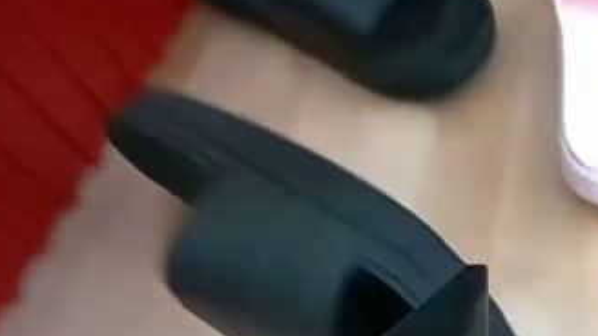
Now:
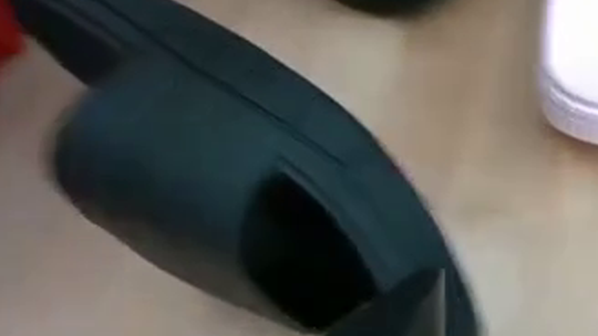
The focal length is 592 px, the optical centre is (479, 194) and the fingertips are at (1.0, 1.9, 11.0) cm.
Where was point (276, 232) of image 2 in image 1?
[357, 316]
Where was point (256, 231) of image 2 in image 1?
[343, 318]
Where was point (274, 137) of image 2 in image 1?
[350, 237]
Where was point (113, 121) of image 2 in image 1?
[214, 233]
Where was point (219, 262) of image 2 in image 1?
out of view
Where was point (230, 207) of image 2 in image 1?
[320, 300]
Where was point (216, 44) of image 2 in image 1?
[292, 159]
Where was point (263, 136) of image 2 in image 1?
[341, 236]
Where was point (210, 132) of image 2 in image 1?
[297, 237]
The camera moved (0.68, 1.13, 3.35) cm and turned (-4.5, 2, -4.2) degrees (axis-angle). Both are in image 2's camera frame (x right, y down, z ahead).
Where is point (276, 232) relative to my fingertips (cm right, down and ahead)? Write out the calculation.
Same point in image 1: (357, 316)
Lens distortion: small
With the camera's turn undone = (357, 316) rotated by (4.5, -2, 4.2) degrees = (330, 259)
Shift in x = 330 - 276 = 54 px
Pixels from centre = 330 - 479 = -149 px
Depth = (focal length * move right - pixels from centre * move ahead) / shift = (592 * 0.68 - (-149) * 3.35) / 54 = (402.56 - (-499.15)) / 54 = 901.71 / 54 = 16.7 cm
Right of the camera = (x - centre x) * depth / focal length = (276 - 479) * 16.7 / 592 = -5.7 cm
Down from the camera = (y - centre y) * depth / focal length = (232 - 194) * 16.7 / 592 = 1.1 cm
From the fingertips = (right, down, depth) - fingertips = (-5.7, 1.1, 16.7) - (1.0, 1.9, 11.0) = (-6.7, -0.8, 5.7) cm
Between the fingers? no
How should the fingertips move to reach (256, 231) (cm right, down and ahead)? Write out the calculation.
Same point in image 1: (343, 318)
Lens distortion: small
With the camera's turn undone = (343, 318) rotated by (4.5, -2, 4.2) degrees = (316, 260)
Shift in x = 316 - 256 = 60 px
Pixels from centre = 316 - 479 = -163 px
Depth = (focal length * move right - pixels from centre * move ahead) / shift = (592 * 0.68 - (-163) * 3.35) / 60 = (402.56 - (-546.05)) / 60 = 948.61 / 60 = 15.8 cm
Right of the camera = (x - centre x) * depth / focal length = (256 - 479) * 15.8 / 592 = -6.0 cm
Down from the camera = (y - centre y) * depth / focal length = (231 - 194) * 15.8 / 592 = 1.0 cm
From the fingertips = (right, down, depth) - fingertips = (-6.0, 1.0, 15.8) - (1.0, 1.9, 11.0) = (-7.0, -0.9, 4.8) cm
Between the fingers? no
